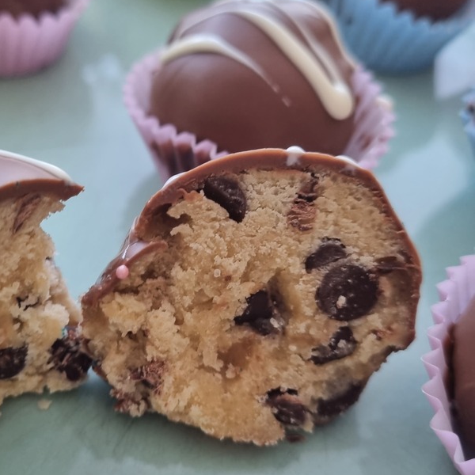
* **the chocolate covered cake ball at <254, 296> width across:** 1.5 inches
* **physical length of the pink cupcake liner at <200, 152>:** 1.7 inches
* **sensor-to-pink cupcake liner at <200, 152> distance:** 6.8 inches
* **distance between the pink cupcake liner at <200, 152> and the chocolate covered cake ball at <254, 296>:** 1.4 inches
